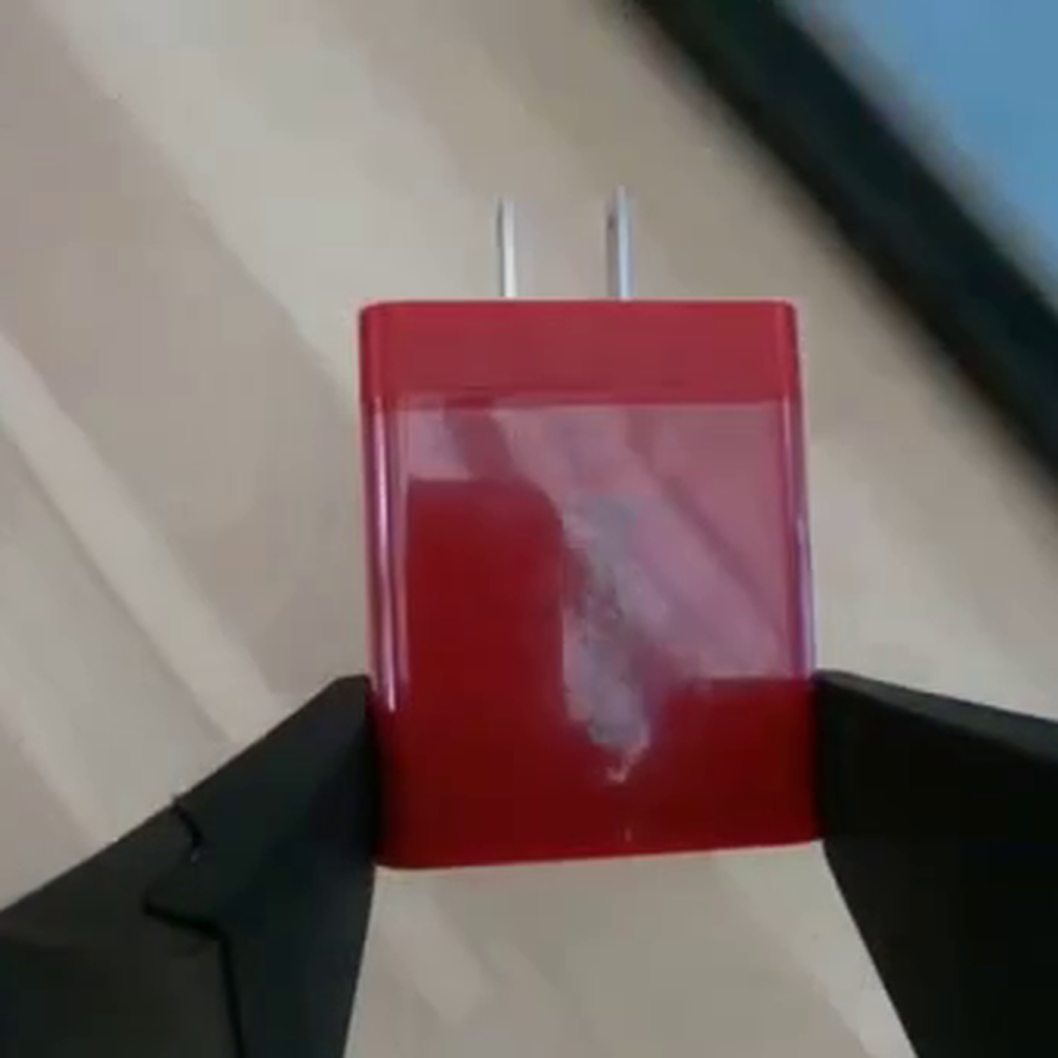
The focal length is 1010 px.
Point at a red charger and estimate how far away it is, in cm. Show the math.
Position in the image: (580, 422)
Edges: (577, 300), (599, 856)
Apparent size = √((599 - 577)² + (856 - 300)²) = 556 px
True size ≈ 5.3 cm
Distance from the camera = focal length × true size / apparent size = 1010 × 5.3 / 556 = 9.6 cm
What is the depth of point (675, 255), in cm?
21.4
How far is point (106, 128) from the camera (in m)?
0.216
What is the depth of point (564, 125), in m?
0.217
